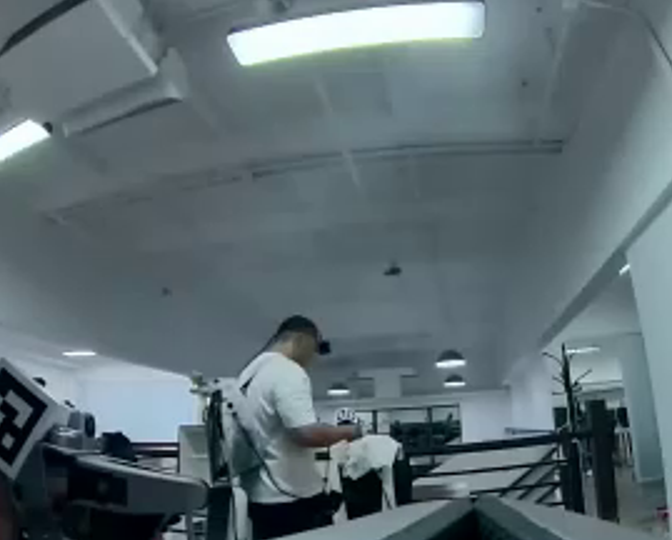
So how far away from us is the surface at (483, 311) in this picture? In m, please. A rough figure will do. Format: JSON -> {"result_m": 4.61}
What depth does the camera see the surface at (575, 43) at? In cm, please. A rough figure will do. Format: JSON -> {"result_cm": 190}
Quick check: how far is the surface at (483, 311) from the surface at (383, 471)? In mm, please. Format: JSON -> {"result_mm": 3208}
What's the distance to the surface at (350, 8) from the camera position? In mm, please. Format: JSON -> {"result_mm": 1634}
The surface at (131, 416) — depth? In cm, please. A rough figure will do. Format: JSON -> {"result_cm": 496}
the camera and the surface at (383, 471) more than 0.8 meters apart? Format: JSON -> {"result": true}
